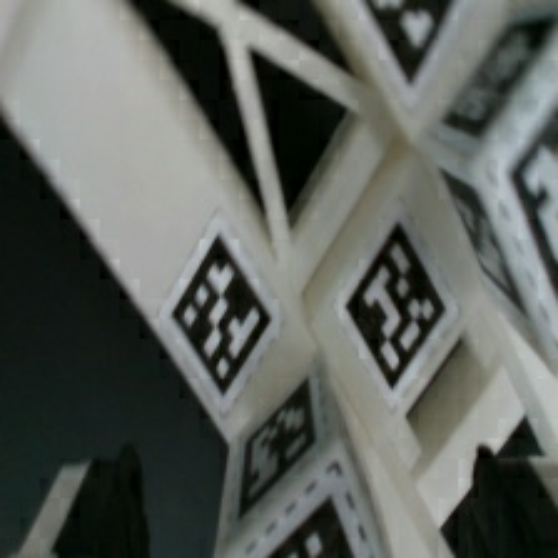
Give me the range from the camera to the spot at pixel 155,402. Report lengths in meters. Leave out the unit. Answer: 0.214
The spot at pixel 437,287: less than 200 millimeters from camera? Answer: yes
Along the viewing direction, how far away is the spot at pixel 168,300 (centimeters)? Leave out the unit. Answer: 11.1
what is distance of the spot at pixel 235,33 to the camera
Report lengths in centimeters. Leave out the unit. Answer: 10.9
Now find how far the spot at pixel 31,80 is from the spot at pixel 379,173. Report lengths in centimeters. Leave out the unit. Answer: 9.4
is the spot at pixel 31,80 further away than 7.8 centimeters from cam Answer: yes
